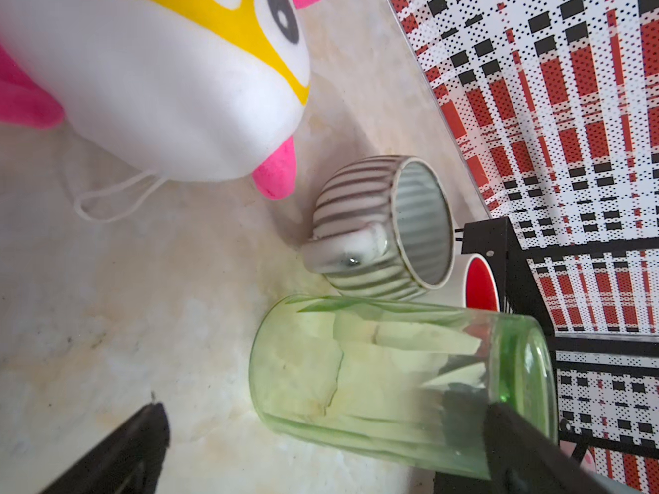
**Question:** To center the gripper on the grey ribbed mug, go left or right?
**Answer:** right

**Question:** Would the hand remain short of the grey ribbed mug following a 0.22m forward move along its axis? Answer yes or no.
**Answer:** no

